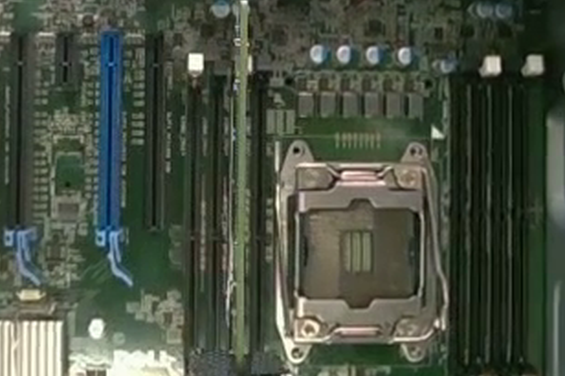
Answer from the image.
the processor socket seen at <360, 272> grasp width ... 7.7 cm
